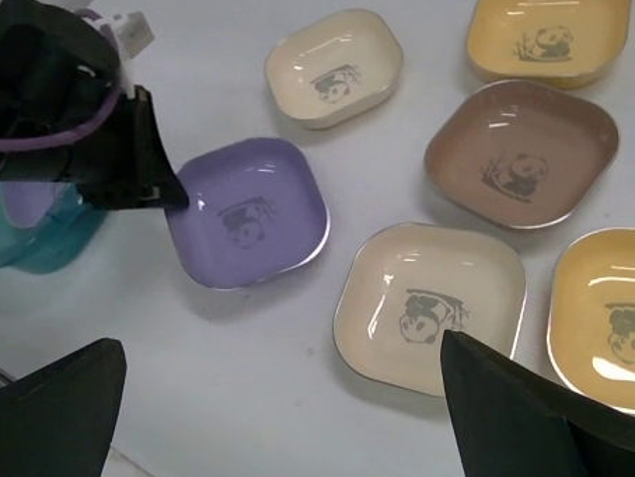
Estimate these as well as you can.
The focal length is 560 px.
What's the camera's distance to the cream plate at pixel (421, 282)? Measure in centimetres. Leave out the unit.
48.6
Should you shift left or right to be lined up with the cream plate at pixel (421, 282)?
right
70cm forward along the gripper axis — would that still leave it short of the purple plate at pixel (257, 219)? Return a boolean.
False
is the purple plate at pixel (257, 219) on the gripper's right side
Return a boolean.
False
